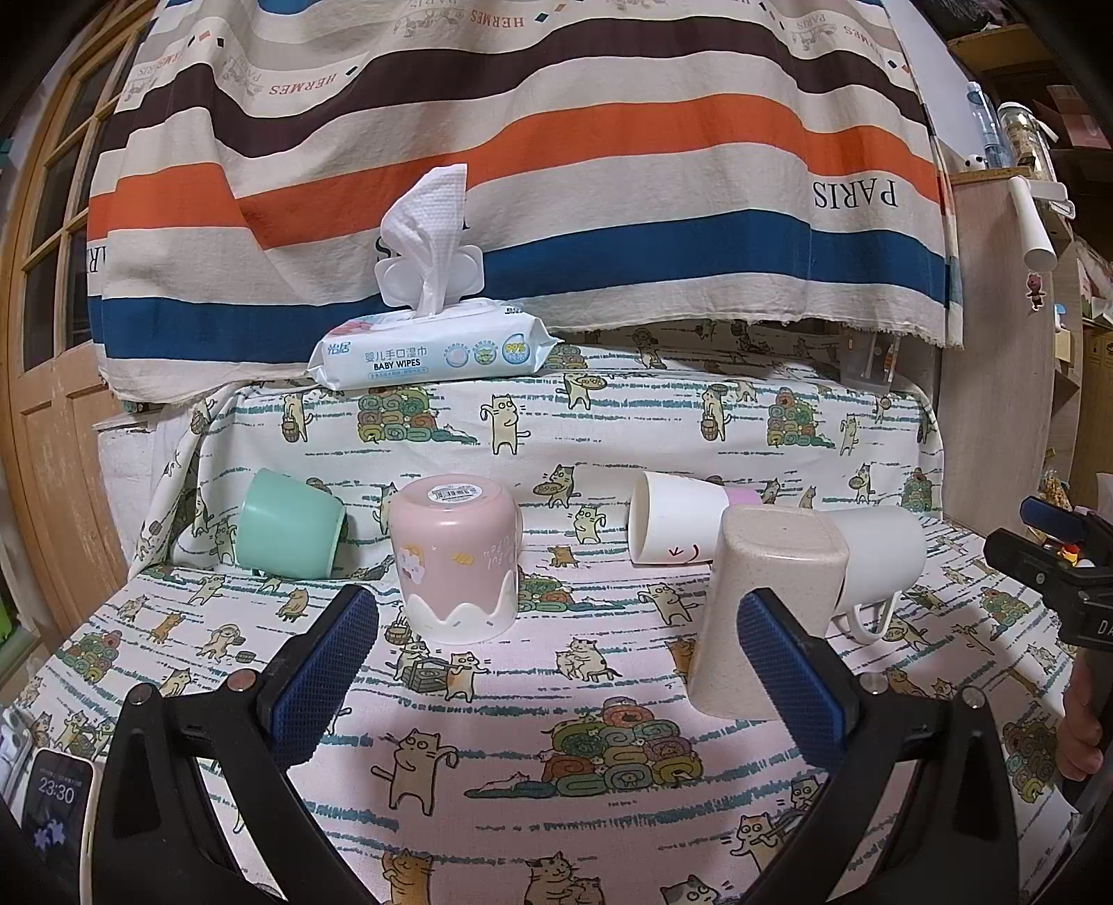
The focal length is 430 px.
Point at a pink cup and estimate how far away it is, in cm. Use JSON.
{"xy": [453, 526], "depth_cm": 23.5}
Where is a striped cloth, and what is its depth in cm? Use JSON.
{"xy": [743, 158], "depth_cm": 30.5}
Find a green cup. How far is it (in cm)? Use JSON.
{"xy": [287, 532], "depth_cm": 29.8}
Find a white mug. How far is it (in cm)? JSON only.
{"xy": [887, 541], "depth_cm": 23.2}
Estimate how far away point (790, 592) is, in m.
0.16
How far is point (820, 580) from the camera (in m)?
0.16
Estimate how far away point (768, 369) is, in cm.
47.5
